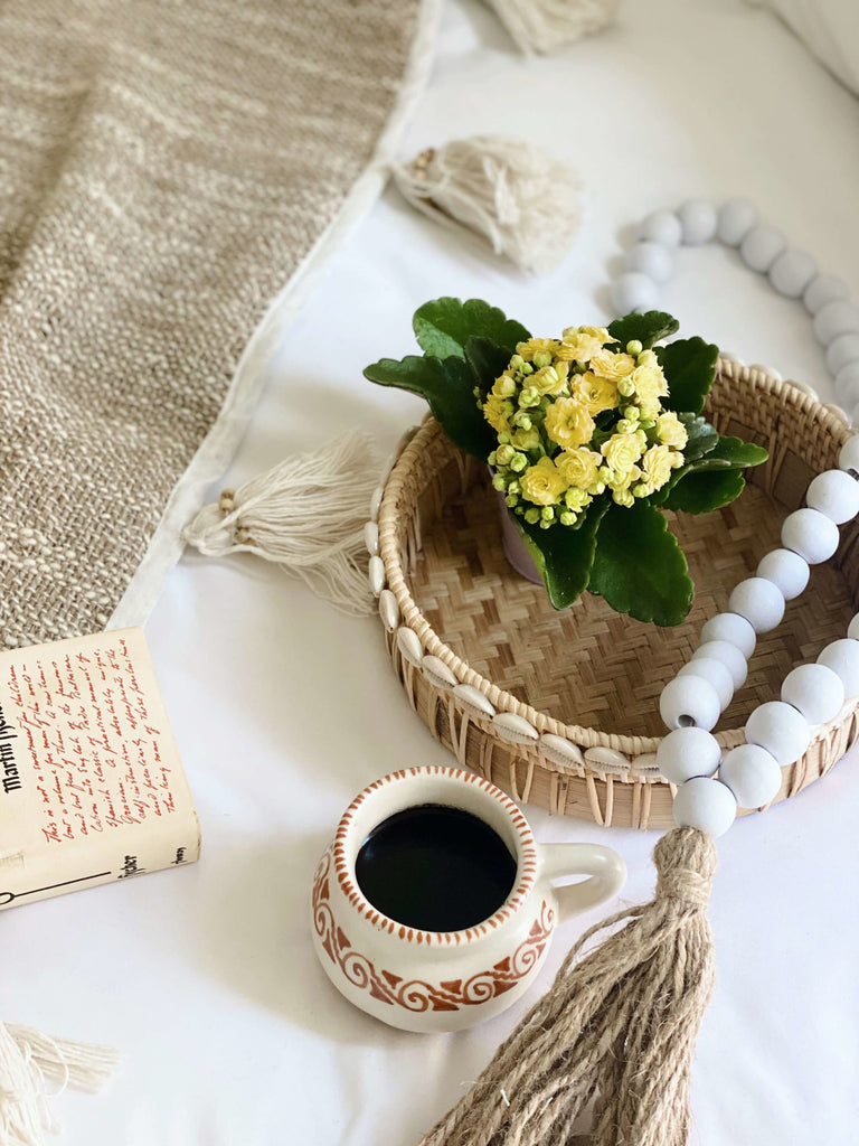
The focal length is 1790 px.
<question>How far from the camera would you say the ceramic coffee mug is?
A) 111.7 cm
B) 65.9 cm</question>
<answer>B</answer>
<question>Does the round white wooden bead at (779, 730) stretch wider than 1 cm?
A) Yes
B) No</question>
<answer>A</answer>
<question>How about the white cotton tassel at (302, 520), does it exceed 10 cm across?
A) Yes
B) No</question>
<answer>B</answer>
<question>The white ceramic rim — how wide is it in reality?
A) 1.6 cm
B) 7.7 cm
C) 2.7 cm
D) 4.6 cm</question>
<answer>B</answer>
